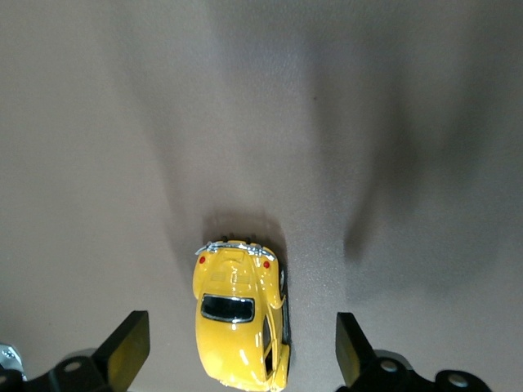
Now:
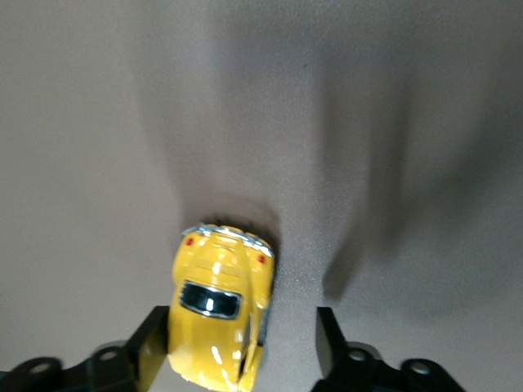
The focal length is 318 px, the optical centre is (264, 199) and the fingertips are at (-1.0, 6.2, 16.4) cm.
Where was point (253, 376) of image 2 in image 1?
[284, 373]
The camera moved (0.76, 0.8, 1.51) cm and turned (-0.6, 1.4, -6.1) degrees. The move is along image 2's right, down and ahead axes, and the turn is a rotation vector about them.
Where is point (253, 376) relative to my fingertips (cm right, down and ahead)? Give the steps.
Match in image 1: (284, 373)
Lens distortion: small
With the camera's turn undone = (284, 373) rotated by (0.6, -1.4, 6.1) degrees = (258, 369)
Disparity in y = 369 − 376 = -7 px, too small to triangulate
Estimated depth ≈ 14.9 cm
Right of the camera = (x − centre x) × depth ÷ focal length = (253 − 264) × 14.9 ÷ 318 = -0.5 cm
Down from the camera = (y − centre y) × depth ÷ focal length = (376 − 199) × 14.9 ÷ 318 = 8.3 cm
Offset = (right, down, depth) − fingertips = (-0.5, 8.3, 14.9) − (-1.0, 6.2, 16.4) = (0.5, 2.1, -1.5) cm
Between the fingers? no
